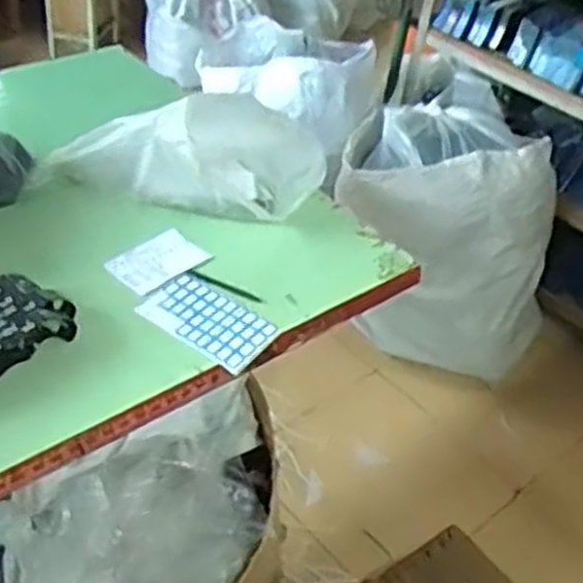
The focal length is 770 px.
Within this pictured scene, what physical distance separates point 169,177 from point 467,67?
1.28m

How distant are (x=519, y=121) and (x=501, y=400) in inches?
34.63

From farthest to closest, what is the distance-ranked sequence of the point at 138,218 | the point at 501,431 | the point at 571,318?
the point at 571,318, the point at 501,431, the point at 138,218

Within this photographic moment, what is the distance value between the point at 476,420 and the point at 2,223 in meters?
1.34

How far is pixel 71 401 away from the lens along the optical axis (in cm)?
101.3

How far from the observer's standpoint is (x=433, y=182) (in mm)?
1975

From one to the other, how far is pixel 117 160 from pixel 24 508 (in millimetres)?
617

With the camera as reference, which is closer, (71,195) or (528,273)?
(71,195)

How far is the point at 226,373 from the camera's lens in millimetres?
1127

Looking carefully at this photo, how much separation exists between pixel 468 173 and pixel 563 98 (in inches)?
14.28

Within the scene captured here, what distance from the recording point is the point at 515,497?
1930 mm

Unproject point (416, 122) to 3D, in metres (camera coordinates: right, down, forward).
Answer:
(0.325, -0.443, 2.017)

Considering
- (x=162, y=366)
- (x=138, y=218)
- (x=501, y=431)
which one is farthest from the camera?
(x=501, y=431)

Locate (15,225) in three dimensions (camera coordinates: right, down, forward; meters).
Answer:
(-0.455, -0.109, 1.252)

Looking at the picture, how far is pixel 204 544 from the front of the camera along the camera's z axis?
3.935 ft

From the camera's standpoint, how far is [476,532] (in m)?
1.89

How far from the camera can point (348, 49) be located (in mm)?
2330

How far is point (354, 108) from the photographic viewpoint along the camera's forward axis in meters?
2.24

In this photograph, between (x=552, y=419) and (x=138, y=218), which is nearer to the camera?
(x=138, y=218)

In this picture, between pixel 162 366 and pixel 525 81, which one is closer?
pixel 162 366

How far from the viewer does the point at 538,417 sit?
2.10 metres

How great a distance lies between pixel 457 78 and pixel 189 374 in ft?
5.31

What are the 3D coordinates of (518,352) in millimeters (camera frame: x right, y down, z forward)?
(672, 181, 2320)
